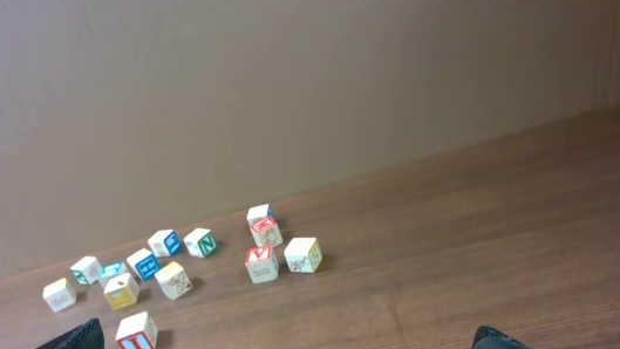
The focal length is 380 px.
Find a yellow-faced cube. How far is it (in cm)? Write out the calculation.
Position in the image: (122, 288)
Edge pixels: (115, 278), (128, 305)
Size in the image = √((128 − 115)² + (305 − 278)²) = 30 px
Real size ≈ 3.9 cm
Depth = focal length × real size / size in the image = 380 × 3.9 / 30 = 49.4 cm
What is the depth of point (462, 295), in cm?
33.9
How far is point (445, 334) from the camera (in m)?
0.31
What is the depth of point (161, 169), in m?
0.62
